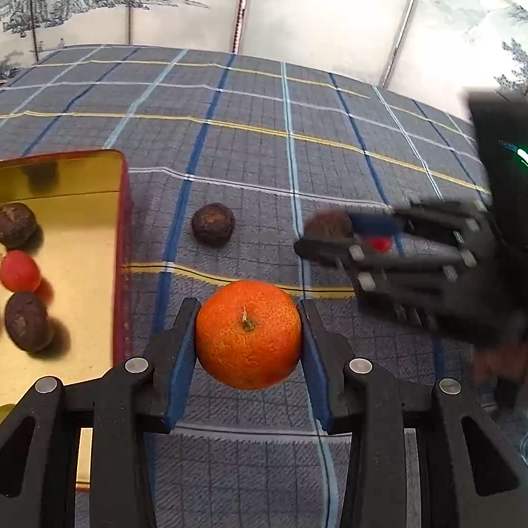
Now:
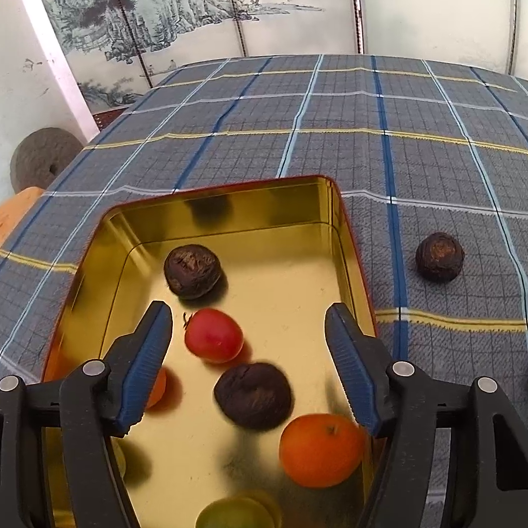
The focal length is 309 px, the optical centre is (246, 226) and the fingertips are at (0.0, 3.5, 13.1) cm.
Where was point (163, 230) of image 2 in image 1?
[1, 192]
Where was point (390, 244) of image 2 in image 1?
[175, 212]
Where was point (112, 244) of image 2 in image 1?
out of view
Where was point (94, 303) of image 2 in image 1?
out of view
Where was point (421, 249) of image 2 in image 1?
[195, 216]
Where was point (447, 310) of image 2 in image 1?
[216, 269]
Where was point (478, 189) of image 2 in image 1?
[280, 174]
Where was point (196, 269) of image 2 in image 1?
[15, 221]
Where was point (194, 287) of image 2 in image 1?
[12, 236]
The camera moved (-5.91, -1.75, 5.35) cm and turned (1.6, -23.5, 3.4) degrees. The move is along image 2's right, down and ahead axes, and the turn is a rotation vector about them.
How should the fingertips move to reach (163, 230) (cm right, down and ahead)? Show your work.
In image 1: (1, 192)
Lens distortion: too large to triangulate
Depth ≈ 24.1 cm
Right of the camera ≈ -6.7 cm
Down from the camera ≈ 0.4 cm
Offset = (right, down, depth) − fingertips = (-6.7, 0.4, 24.1) − (0.0, 3.5, 13.1) = (-6.7, -3.1, 11.0) cm
Between the fingers? no
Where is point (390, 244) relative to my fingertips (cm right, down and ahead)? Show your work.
In image 1: (175, 212)
Lens distortion: too large to triangulate
Depth ≈ 20.8 cm
Right of the camera ≈ 10.6 cm
Down from the camera ≈ 1.4 cm
Offset = (right, down, depth) − fingertips = (10.6, 1.4, 20.8) − (0.0, 3.5, 13.1) = (10.6, -2.1, 7.7) cm
Between the fingers? no
